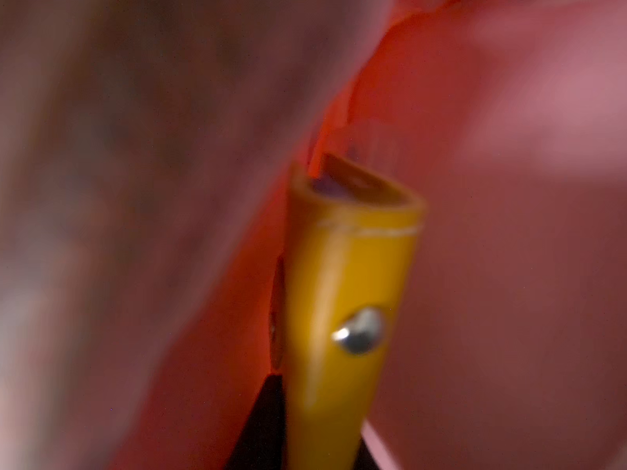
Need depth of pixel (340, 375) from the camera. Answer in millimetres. 54 millimetres
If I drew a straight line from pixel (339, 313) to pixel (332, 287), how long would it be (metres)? 0.006 metres
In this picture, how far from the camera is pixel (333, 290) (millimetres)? 46 millimetres
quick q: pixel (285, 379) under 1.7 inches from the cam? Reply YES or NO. NO
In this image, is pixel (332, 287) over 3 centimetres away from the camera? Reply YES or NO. YES
